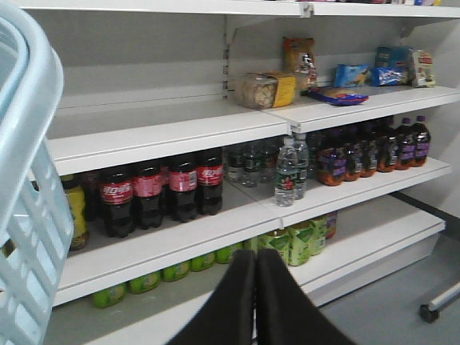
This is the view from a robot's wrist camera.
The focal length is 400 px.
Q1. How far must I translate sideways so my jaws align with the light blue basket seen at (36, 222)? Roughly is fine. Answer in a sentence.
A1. The arm's lateral step to align the jaws with the light blue basket seen at (36, 222) is 11 cm to the left.

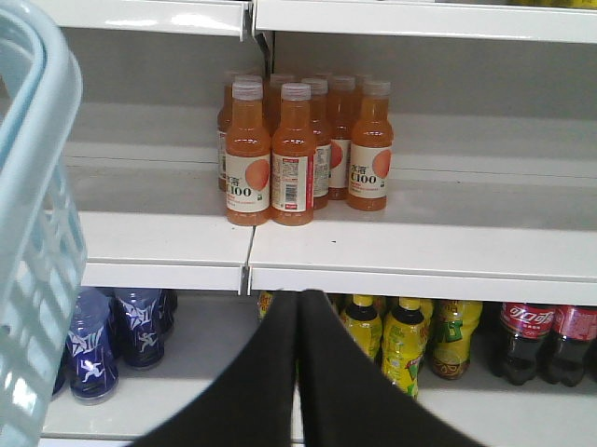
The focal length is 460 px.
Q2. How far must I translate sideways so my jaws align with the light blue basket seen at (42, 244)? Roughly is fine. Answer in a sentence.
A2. The arm's lateral step to align the jaws with the light blue basket seen at (42, 244) is 12 cm to the left.

